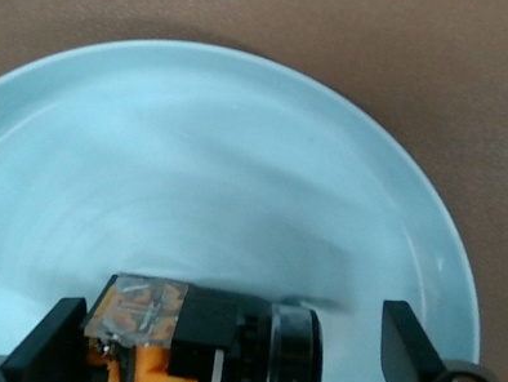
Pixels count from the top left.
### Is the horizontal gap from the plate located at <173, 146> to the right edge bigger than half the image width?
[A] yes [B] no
A

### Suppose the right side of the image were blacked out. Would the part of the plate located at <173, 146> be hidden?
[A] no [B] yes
A

